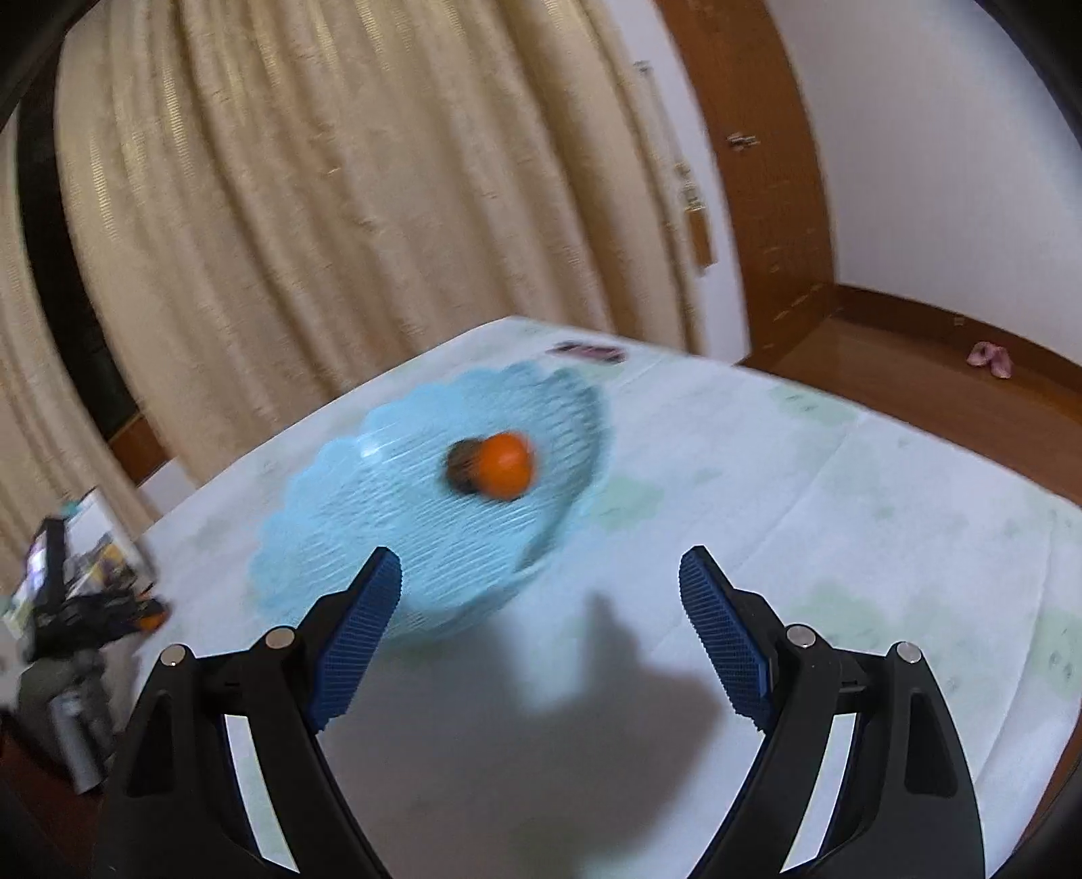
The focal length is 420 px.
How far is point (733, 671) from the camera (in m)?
0.073
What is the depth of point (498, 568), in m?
0.208
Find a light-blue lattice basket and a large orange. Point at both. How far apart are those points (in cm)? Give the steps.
Light-blue lattice basket: pixel (373, 489), depth ≈ 27.9 cm
Large orange: pixel (501, 465), depth ≈ 22.8 cm
Gap in the image plane ≈ 9.9 cm
Depth gap = 27.9 − 22.8 = 5.1 cm
Distance = √(gap in the image plane² + depth gap²) = √(9.9² + 5.1²) = 11.1 cm
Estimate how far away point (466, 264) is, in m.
0.767
